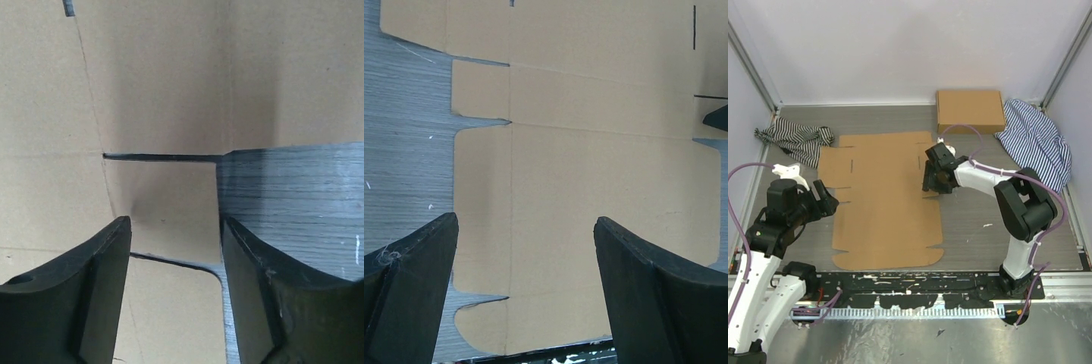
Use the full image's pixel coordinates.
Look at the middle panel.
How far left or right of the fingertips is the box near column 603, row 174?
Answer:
From here, 0.090 meters right.
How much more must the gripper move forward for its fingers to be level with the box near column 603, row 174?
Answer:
0.145 meters along the approach axis.
